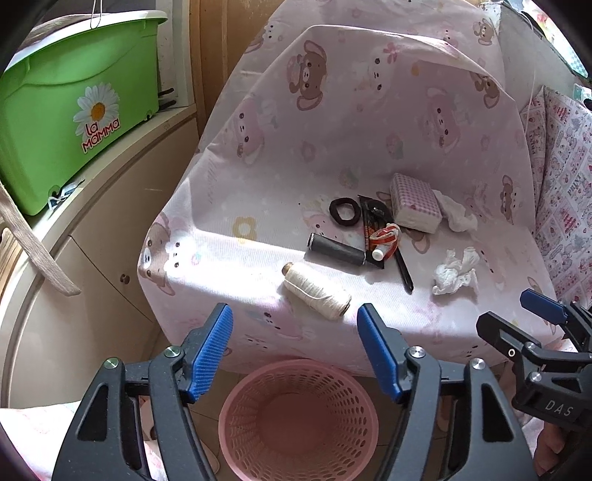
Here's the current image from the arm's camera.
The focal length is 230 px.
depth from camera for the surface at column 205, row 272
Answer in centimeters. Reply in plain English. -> Measured from the camera, the surface at column 205, row 272 is 18.0 cm away.
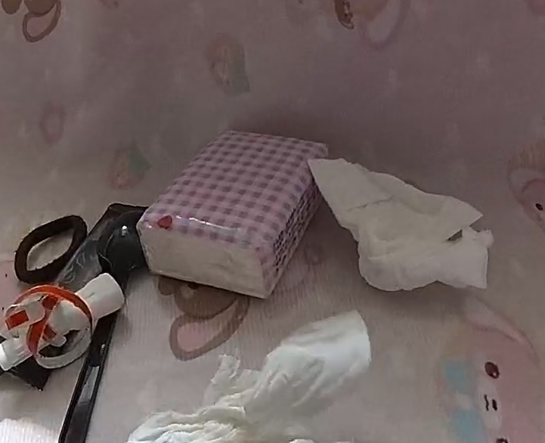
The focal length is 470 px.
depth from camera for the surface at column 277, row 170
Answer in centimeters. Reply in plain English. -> Measured from the camera, the surface at column 277, row 170 is 18.6 cm away.
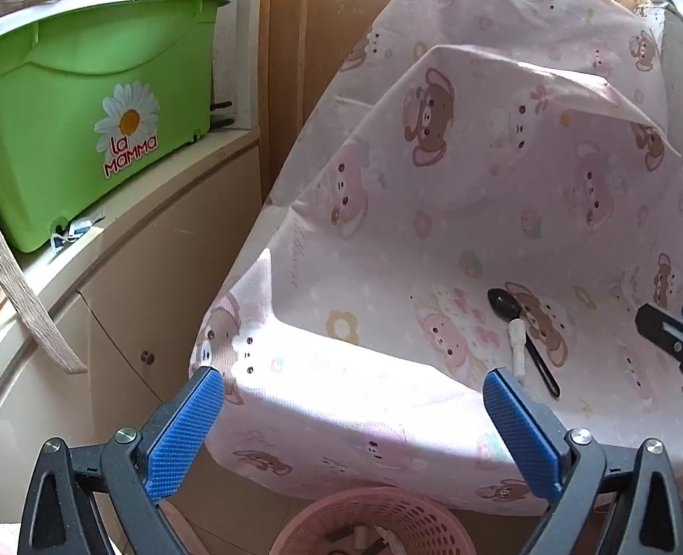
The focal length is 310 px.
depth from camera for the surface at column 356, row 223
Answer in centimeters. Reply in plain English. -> Measured from the camera, the surface at column 356, row 223 is 27.9 cm away.
